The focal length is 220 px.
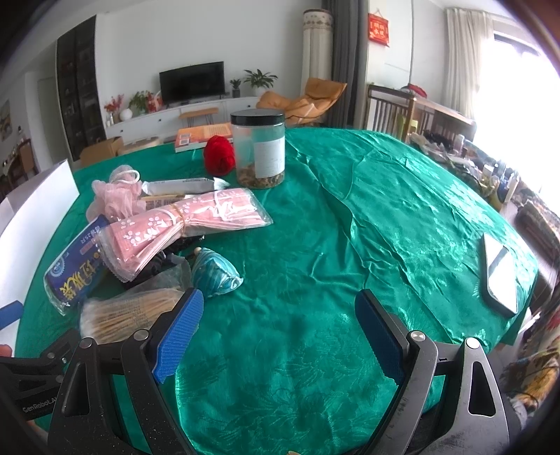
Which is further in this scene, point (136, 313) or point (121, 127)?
point (121, 127)

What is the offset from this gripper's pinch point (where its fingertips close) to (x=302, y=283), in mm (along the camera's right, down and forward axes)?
(23, 14, 74)

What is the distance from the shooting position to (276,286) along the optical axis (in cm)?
20.1

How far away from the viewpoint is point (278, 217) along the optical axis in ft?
0.923

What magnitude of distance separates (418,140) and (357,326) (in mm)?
944

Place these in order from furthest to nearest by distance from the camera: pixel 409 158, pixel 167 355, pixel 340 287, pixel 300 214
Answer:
pixel 409 158
pixel 300 214
pixel 340 287
pixel 167 355

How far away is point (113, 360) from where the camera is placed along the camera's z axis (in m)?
0.052

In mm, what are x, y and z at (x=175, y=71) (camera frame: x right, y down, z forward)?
(-1294, -2033, 1953)

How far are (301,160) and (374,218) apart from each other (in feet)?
0.688

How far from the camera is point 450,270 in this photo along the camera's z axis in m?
0.206

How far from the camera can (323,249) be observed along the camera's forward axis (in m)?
0.237

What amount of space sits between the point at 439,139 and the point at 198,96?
2.693 meters

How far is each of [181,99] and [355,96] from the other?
7.131 feet

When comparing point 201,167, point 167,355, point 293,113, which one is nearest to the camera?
point 167,355

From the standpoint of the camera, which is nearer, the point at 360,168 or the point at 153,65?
the point at 360,168

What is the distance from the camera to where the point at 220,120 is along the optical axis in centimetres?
241.9

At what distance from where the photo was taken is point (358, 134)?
62.3cm

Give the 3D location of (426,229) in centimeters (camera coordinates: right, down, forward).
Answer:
(22.2, -0.3, 26.7)

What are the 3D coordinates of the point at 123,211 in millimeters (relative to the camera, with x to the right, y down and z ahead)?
(-170, -22, 195)

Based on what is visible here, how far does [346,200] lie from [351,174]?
0.096 m

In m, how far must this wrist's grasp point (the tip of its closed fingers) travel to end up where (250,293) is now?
0.073

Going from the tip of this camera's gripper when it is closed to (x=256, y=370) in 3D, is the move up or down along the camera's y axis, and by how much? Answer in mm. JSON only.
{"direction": "down", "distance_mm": 68}

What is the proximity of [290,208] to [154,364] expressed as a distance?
26.1cm

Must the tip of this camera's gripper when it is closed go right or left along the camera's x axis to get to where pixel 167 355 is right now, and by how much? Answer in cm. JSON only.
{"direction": "left", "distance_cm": 4.3}

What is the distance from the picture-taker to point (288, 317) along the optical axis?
0.576 ft

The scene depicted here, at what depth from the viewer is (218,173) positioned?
0.359 meters

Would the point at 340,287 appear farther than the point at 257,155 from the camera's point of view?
No
